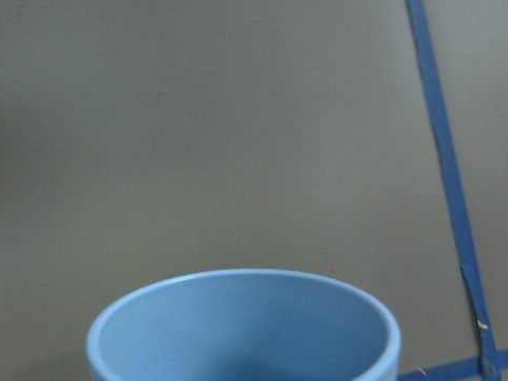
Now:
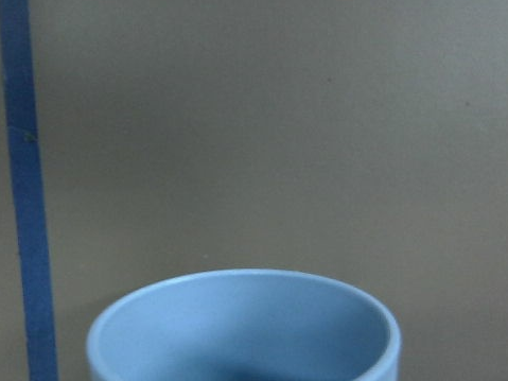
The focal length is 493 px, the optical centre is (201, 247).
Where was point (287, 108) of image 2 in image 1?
[131, 120]
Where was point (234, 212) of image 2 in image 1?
[105, 205]
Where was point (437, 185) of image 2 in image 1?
[260, 157]
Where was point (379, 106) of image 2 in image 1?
[202, 107]
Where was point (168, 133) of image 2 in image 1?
[43, 154]
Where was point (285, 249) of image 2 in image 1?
[151, 226]
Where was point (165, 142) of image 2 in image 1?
[42, 161]
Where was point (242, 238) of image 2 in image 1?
[115, 223]
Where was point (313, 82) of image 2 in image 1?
[147, 98]
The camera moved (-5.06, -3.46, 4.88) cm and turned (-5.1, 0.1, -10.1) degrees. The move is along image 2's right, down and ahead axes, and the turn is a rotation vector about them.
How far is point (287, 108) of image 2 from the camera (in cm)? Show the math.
Same point in image 1: (131, 120)
Lens distortion: small
Without the rotation = (131, 120) rotated by (5.1, -0.1, 10.1) degrees = (156, 61)
Shift in x = 156 - 287 = -131 px
Pixels from centre = 156 - 201 = -45 px
Depth = (focal length * move right - pixels from centre * move ahead) / shift = (493 * (-5.06) - (-45) * 4.88) / (-131) = (-2494.58 - (-219.6)) / (-131) = -2274.98 / (-131) = 17.4 cm
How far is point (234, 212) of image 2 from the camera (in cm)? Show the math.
Same point in image 1: (105, 205)
Lens distortion: small
Without the rotation = (105, 205) rotated by (5.1, -0.1, 10.1) degrees = (116, 144)
Shift in x = 116 - 234 = -118 px
Pixels from centre = 116 - 201 = -85 px
Depth = (focal length * move right - pixels from centre * move ahead) / shift = (493 * (-5.06) - (-85) * 4.88) / (-118) = (-2494.58 - (-414.8)) / (-118) = -2079.78 / (-118) = 17.6 cm
